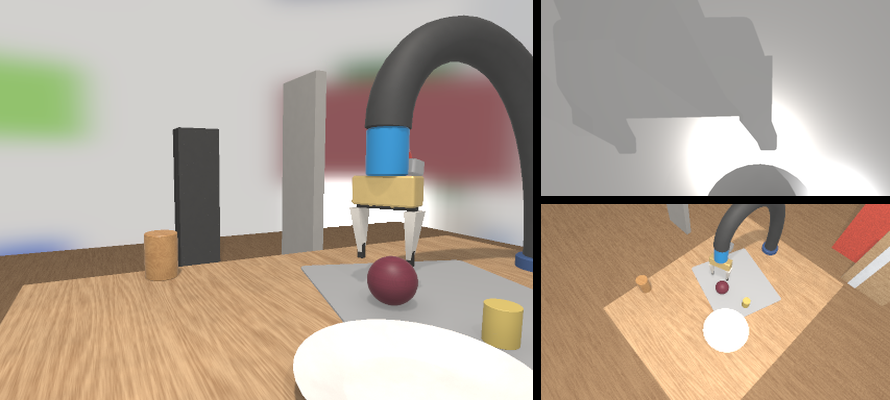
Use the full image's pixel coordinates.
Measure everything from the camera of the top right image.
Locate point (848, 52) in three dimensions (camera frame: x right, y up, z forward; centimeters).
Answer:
(7.3, 2.5, 17.3)

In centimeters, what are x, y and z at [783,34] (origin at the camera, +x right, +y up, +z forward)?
(3.7, 3.4, 17.1)

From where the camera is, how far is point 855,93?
0.578 feet

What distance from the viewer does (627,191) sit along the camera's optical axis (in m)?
0.181

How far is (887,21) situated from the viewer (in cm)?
17.1

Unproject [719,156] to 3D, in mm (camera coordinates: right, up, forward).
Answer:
(2, -33, 179)

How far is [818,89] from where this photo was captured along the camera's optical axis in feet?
0.575

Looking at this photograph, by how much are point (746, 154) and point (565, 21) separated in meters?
0.123

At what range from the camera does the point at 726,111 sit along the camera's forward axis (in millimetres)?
176

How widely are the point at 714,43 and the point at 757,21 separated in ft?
0.085

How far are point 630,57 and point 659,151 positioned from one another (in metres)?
0.055

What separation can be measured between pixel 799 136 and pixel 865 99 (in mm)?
42

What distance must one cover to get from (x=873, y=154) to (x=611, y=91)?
0.153m

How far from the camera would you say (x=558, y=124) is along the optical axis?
0.573 feet

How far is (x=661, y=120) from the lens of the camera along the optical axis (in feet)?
0.577

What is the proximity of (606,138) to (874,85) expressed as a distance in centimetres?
15.2

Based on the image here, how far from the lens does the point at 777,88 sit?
0.175 metres

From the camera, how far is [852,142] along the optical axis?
18.0cm
